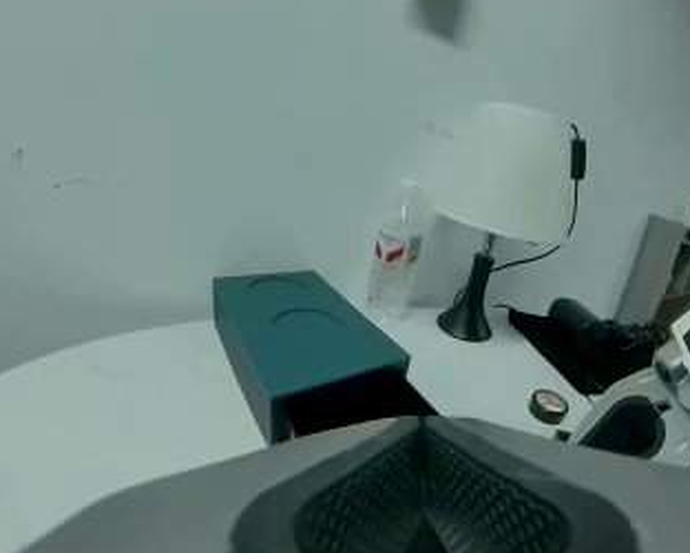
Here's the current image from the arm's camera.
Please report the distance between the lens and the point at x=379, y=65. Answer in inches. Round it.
About 17in
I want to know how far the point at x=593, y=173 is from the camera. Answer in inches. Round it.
About 25in
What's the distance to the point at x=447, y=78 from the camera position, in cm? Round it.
About 46cm
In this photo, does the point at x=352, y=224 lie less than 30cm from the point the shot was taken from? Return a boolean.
False
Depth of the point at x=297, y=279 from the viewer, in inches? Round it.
About 19in
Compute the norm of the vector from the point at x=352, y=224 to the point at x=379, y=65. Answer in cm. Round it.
About 24cm
